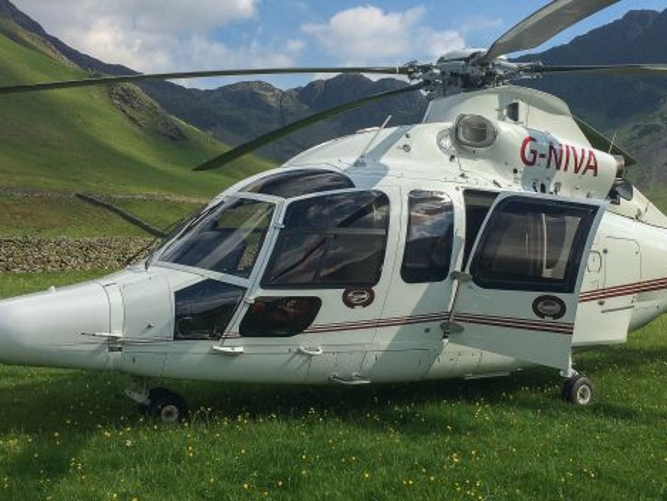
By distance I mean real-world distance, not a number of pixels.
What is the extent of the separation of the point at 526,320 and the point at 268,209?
3443mm

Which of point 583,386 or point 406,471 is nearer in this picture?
point 406,471

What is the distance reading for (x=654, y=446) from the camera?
7.36 meters

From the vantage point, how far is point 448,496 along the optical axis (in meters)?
5.97

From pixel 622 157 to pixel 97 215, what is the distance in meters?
48.8

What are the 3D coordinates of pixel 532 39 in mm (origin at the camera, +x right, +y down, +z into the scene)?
(2434, -2584, 8375)

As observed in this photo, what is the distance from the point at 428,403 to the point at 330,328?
1868mm

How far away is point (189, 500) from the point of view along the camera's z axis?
19.4 feet

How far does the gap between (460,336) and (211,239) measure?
3.31 metres

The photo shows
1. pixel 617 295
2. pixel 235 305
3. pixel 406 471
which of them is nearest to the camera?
pixel 406 471

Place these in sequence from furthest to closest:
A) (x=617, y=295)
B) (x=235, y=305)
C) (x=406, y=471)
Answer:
(x=617, y=295), (x=235, y=305), (x=406, y=471)

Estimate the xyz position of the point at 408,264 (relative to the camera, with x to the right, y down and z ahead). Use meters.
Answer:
(0.94, 0.17, 8.68)

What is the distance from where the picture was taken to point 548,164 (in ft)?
34.0

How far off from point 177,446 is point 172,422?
93cm

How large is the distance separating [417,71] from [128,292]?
523 centimetres

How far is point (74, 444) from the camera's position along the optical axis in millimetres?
7344

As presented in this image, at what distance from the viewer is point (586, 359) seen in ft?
41.9

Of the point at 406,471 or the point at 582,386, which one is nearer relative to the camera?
the point at 406,471

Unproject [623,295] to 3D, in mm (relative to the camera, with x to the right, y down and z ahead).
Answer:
(4251, 658, 10065)

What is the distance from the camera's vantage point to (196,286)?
7.85 meters

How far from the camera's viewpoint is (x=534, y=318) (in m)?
8.55

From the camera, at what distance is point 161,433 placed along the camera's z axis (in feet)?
24.8
